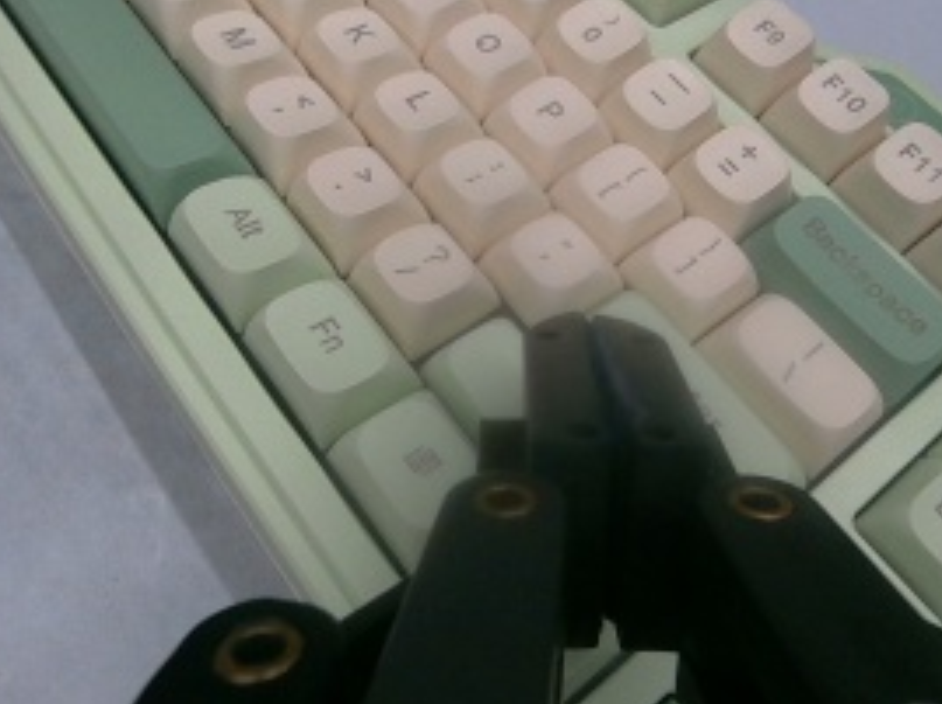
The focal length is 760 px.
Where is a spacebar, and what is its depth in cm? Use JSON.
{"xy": [166, 141], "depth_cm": 12.1}
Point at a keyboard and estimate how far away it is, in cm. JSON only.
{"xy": [383, 148], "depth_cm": 13.1}
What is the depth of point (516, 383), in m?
0.10
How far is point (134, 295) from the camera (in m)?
0.12
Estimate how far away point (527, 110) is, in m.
0.13
